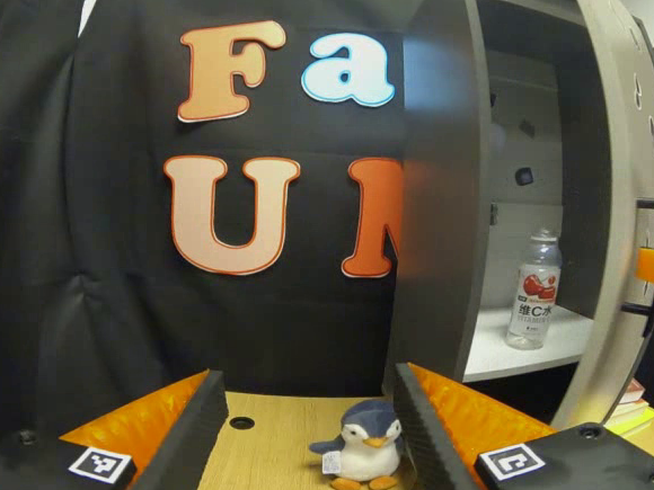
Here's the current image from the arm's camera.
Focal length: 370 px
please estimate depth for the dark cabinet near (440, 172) It's about 547 mm away.
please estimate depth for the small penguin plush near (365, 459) It's about 592 mm away.
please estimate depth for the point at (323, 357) It's about 1026 mm away.
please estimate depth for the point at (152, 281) It's about 975 mm away.
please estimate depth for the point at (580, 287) It's about 672 mm away.
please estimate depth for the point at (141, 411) It's about 107 mm away.
